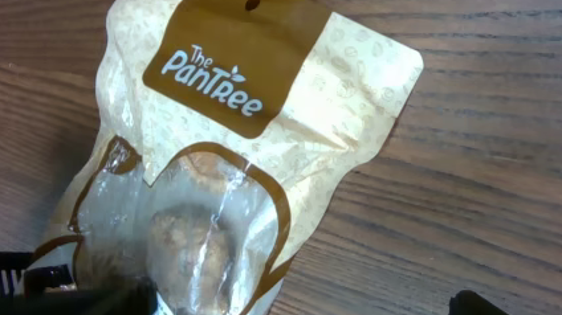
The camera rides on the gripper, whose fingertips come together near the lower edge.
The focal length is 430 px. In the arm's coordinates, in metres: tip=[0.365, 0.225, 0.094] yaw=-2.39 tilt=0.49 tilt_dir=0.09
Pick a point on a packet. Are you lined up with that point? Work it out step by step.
Packet: pixel (253, 88)
Going straight down, the gripper lands at: (393, 205)
Gap right in the picture ≈ -0.058 m
Gap up in the picture ≈ 0.050 m
Picture right, in the arm's axes = (cos(yaw), sin(yaw)) = (cos(-2.39), sin(-2.39)) = (-0.731, -0.683)
Picture up, in the arm's axes = (-sin(yaw), cos(yaw)) = (0.683, -0.731)
Move = gap right × picture right + gap up × picture up = -0.058 × (-0.731, -0.683) + 0.050 × (0.683, -0.731) = (0.077, 0.003) m
Goal = tip + move = (0.365, 0.225) + (0.077, 0.003) = (0.442, 0.228) m
Length of the move = √(0.077² + 0.003²) = 0.077 m
Lined up (within 0.02 m)? 0.077 ≥ 0.02, so no
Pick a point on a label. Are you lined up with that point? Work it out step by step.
Label: pixel (223, 68)
Going straight down, the gripper lands at: (393, 205)
Gap right in the picture ≈ -0.073 m
Gap up in the picture ≈ 0.059 m
Picture right, in the arm's axes = (cos(yaw), sin(yaw)) = (cos(-2.39), sin(-2.39)) = (-0.731, -0.683)
Picture up, in the arm's axes = (-sin(yaw), cos(yaw)) = (0.683, -0.731)
Move = gap right × picture right + gap up × picture up = -0.073 × (-0.731, -0.683) + 0.059 × (0.683, -0.731) = (0.094, 0.007) m
Goal = tip + move = (0.365, 0.225) + (0.094, 0.007) = (0.459, 0.232) m
Length of the move = √(0.094² + 0.007²) = 0.094 m
Lined up (within 0.02 m)? 0.094 ≥ 0.02, so no
